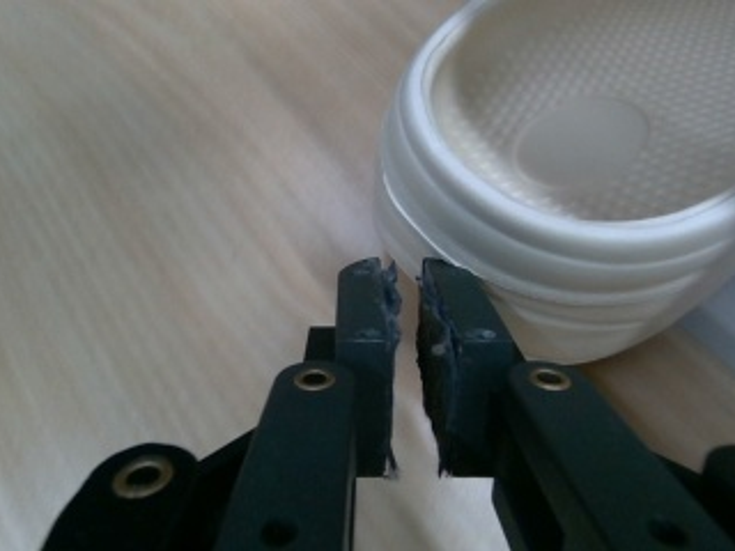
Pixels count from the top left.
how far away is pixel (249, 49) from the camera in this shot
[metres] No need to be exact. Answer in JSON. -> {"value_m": 0.20}
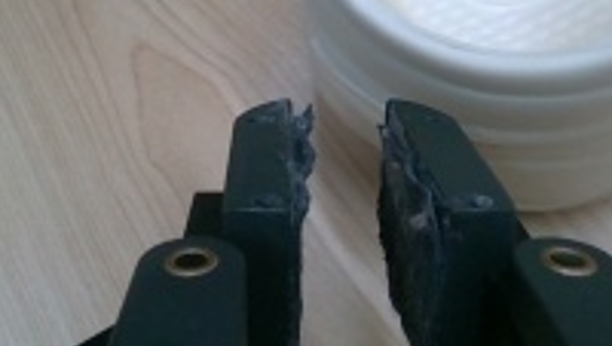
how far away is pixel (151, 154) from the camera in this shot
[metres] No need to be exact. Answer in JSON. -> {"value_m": 0.16}
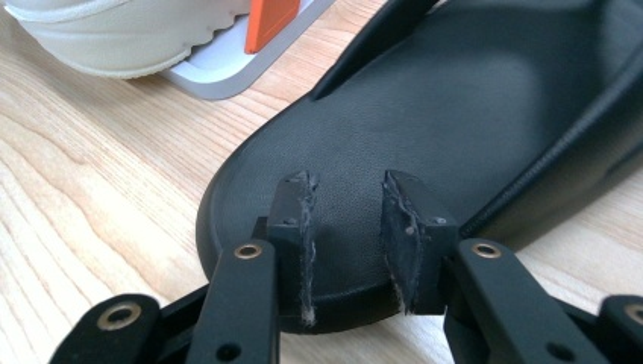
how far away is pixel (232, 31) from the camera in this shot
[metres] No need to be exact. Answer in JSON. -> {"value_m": 0.19}
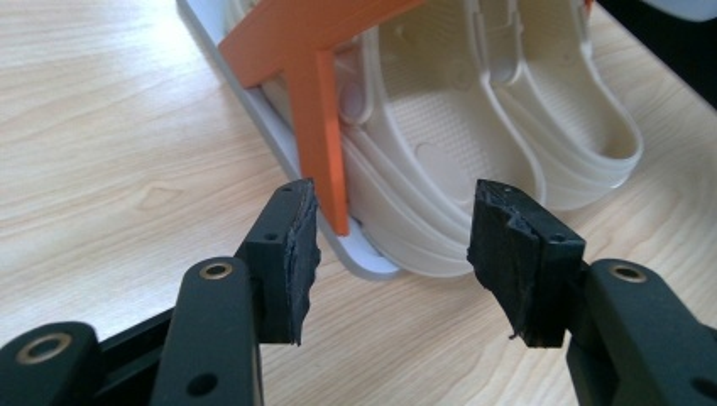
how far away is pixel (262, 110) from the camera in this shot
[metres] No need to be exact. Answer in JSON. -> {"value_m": 0.22}
